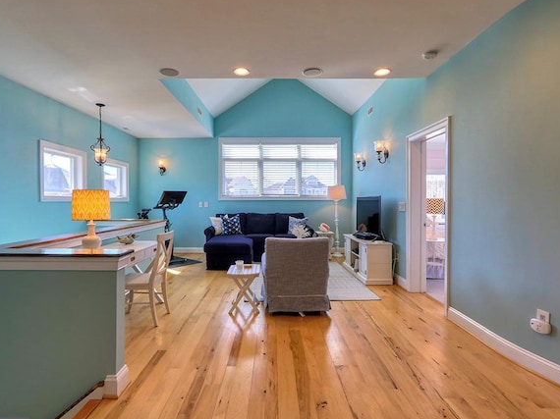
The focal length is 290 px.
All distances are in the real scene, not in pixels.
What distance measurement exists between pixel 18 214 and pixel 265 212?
4410 mm

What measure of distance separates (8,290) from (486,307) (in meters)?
3.61

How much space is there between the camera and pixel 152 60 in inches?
107

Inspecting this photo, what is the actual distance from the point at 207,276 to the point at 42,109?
322 centimetres

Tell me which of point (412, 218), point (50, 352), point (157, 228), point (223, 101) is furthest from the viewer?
point (223, 101)

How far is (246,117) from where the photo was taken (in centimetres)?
662

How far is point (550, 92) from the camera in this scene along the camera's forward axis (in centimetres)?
201

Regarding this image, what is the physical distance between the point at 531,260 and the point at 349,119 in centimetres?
521

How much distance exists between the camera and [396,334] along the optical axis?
107 inches

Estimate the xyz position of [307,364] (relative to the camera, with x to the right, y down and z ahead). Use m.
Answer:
(0.20, 1.15, 2.17)

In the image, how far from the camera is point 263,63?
2.84 meters

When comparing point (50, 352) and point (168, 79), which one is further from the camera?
point (168, 79)

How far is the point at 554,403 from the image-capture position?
180 cm

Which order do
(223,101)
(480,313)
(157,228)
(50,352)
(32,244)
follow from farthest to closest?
1. (223,101)
2. (157,228)
3. (480,313)
4. (32,244)
5. (50,352)

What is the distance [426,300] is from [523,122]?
2.24m

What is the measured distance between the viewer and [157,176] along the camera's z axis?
6.56 metres

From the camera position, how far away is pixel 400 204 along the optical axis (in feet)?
13.3

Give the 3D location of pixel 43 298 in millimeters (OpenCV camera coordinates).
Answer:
(-1517, 573, 1792)

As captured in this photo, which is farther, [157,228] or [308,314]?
[157,228]

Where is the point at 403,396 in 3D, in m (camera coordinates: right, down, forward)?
(0.76, 1.16, 1.84)

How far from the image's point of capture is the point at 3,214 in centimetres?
301

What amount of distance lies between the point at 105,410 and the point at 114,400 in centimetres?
9

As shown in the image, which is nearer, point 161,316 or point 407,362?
point 407,362
